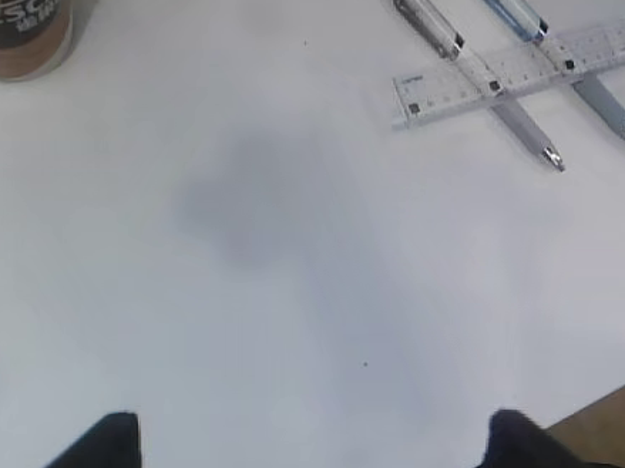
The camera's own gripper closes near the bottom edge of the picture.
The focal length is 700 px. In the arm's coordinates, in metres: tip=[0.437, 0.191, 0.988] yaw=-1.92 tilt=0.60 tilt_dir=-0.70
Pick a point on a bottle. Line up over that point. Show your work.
Bottle: at (2, 9)
Spot straight below the gripper: (202, 428)
Gap right in the picture ≈ -0.088 m
Gap up in the picture ≈ 0.162 m
Picture right, in the arm's axes = (cos(yaw), sin(yaw)) = (cos(-1.92), sin(-1.92)) = (-0.342, -0.940)
Picture up, in the arm's axes = (-sin(yaw), cos(yaw)) = (0.940, -0.342)
Move = gap right × picture right + gap up × picture up = -0.088 × (-0.342, -0.940) + 0.162 × (0.940, -0.342) = (0.182, 0.027) m
Target = tip + move = (0.437, 0.191) + (0.182, 0.027) = (0.619, 0.218) m
Distance to move = √(0.182² + 0.027²) = 0.184 m
Already lined up (within 0.02 m)? 0.184 ≥ 0.02, so no
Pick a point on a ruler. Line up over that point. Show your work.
Ruler: at (447, 90)
Spot straight below the gripper: (202, 428)
Gap right in the picture ≈ 0.127 m
Gap up in the picture ≈ 0.180 m
Picture right, in the arm's axes = (cos(yaw), sin(yaw)) = (cos(-1.92), sin(-1.92)) = (-0.342, -0.940)
Picture up, in the arm's axes = (-sin(yaw), cos(yaw)) = (0.940, -0.342)
Move = gap right × picture right + gap up × picture up = 0.127 × (-0.342, -0.940) + 0.180 × (0.940, -0.342) = (0.126, -0.181) m
Target = tip + move = (0.437, 0.191) + (0.126, -0.181) = (0.563, 0.010) m
Distance to move = √(0.126² + (-0.181)²) = 0.221 m
Already lined up (within 0.02 m)? 0.221 ≥ 0.02, so no
